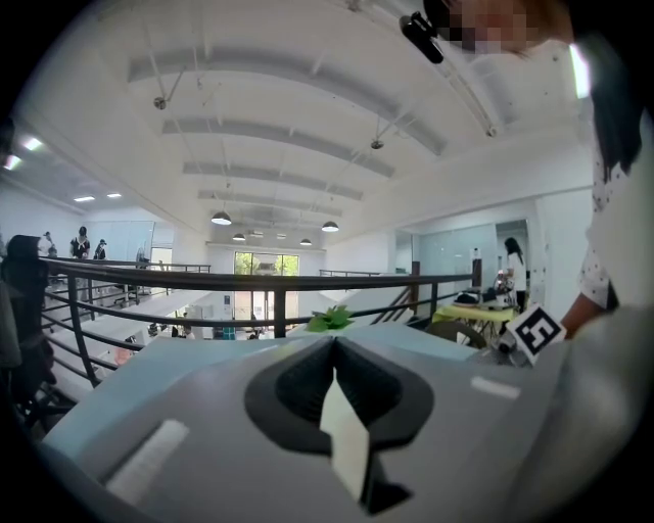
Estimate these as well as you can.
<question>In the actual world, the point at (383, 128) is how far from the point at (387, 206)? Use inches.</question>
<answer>approximately 86.2 inches</answer>
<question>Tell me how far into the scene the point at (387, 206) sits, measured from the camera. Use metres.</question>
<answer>approximately 4.174 metres</answer>
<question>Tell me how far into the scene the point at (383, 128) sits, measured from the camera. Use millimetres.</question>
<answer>approximately 2337 millimetres</answer>
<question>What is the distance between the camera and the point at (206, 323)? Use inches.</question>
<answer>approximately 22.8 inches</answer>
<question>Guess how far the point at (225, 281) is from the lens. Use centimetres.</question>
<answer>approximately 61.7 centimetres</answer>
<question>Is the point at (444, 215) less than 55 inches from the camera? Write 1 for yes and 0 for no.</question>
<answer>0</answer>
